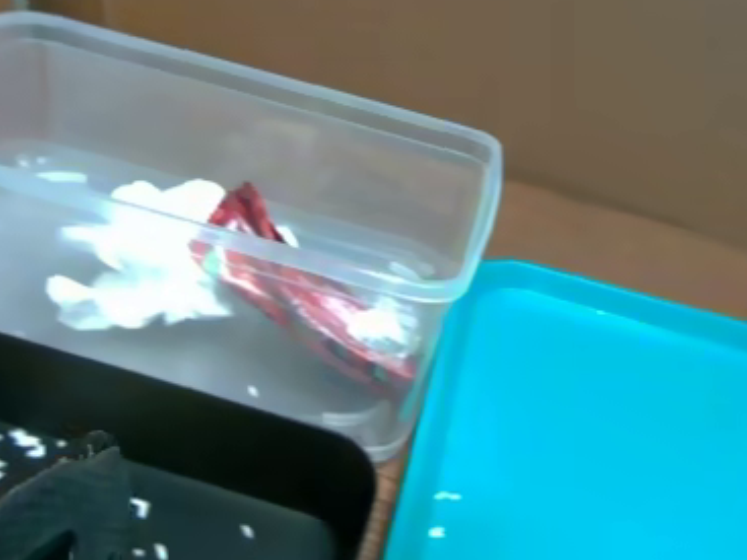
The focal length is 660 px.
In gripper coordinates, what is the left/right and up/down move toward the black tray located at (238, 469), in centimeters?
left 8.4, down 13.0
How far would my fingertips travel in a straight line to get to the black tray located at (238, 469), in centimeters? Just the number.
20.0
